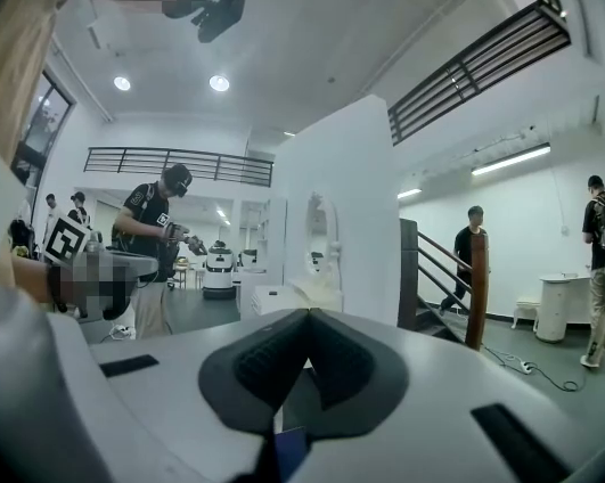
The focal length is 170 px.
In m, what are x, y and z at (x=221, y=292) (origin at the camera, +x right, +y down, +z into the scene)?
(-1.743, 1.111, 3.532)

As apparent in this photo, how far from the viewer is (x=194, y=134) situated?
4.547 metres

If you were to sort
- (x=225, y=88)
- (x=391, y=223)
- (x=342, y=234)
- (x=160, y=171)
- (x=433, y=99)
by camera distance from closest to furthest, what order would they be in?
(x=391, y=223) < (x=342, y=234) < (x=433, y=99) < (x=225, y=88) < (x=160, y=171)

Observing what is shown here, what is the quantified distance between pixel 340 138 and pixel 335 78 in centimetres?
480.4

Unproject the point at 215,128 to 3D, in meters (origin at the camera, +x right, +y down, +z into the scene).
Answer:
(-2.997, -3.754, 4.792)

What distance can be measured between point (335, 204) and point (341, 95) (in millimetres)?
5565

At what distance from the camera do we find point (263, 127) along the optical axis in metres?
5.583

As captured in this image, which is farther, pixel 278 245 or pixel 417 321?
pixel 278 245

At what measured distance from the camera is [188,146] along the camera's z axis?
4473 millimetres

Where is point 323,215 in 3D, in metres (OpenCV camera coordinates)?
(0.186, -0.232, 1.540)

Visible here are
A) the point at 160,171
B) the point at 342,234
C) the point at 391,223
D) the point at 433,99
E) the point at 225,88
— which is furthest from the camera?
the point at 160,171

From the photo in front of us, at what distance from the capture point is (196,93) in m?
3.835

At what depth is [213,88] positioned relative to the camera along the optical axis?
3537 mm

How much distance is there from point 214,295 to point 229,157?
400.4 centimetres

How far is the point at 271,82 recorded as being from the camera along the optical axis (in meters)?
3.859

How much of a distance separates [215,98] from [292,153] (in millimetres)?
4515

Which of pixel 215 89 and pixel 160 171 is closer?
pixel 215 89

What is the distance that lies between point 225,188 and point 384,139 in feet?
15.989

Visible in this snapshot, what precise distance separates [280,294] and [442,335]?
185.3 centimetres

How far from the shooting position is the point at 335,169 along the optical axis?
119.9cm

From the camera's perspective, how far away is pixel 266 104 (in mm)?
4623

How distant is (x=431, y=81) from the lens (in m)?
1.542
